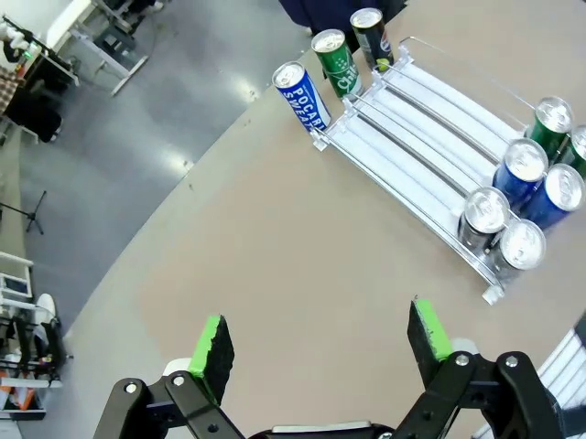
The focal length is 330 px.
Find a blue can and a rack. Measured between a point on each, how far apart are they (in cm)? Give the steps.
Blue can: at (291, 80), depth ≈ 45.8 cm
Rack: at (424, 141), depth ≈ 47.9 cm
Difference across the image ≈ 22.3 cm
Depth difference = 47.9 - 45.8 = 2.1 cm
Straight-line distance = sqrt(difference across the image^2 + depth difference^2) = sqrt(22.3^2 + 2.1^2) = 22.4 cm
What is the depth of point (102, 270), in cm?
198.8
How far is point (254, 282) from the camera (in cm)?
53.5
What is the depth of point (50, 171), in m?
2.806
